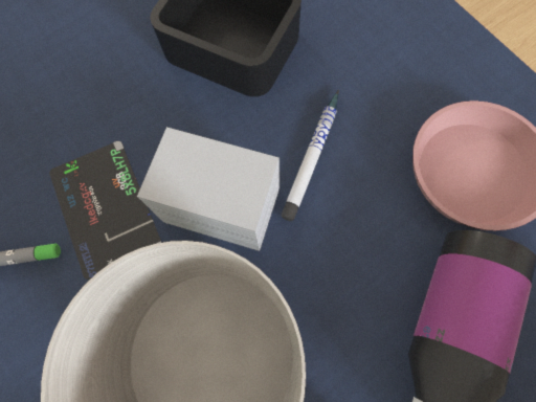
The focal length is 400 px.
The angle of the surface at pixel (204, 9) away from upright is 89°.
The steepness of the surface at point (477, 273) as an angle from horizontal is 26°.
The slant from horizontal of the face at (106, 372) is 90°.
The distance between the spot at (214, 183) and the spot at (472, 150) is 18.2cm.
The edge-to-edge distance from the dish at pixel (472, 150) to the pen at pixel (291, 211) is 5.8cm.
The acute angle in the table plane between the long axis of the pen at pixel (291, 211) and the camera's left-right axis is 68°.
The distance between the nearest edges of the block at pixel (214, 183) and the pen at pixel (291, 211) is 0.7cm.
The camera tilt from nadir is 18°.
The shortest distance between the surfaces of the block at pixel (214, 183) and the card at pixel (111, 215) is 0.6cm.
